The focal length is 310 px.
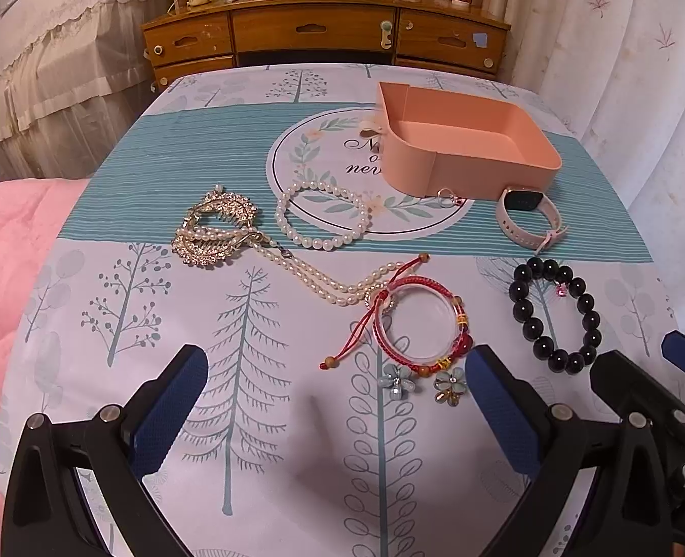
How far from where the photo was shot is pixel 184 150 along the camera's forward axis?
29.1 cm

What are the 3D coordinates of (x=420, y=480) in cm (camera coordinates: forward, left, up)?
(14.3, -4.3, -11.3)

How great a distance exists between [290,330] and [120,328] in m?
0.129

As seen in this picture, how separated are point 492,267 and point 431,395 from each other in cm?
10.9

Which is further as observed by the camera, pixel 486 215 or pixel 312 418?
pixel 486 215

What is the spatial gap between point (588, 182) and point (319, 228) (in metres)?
0.340

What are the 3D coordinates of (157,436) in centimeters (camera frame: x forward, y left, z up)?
(6.9, 5.2, -4.6)

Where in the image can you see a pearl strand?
(315, 278)

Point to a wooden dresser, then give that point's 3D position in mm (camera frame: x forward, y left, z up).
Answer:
(326, 39), at (711, 46, 688)

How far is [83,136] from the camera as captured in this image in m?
0.845

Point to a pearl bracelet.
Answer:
(323,217)

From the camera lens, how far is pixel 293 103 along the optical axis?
0.342m

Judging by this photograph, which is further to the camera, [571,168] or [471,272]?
[571,168]

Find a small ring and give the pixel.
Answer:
(447, 197)

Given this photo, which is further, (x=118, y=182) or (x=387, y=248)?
(x=118, y=182)

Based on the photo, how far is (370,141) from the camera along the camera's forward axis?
0.296 meters

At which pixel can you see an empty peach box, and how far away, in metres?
(467, 146), 0.298 metres

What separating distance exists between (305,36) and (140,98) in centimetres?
67.6

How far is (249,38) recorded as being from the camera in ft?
2.312

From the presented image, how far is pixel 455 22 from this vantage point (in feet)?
2.022

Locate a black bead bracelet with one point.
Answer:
(556, 322)

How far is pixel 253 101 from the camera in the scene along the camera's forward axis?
34.7cm

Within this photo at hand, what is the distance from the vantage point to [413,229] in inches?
9.27
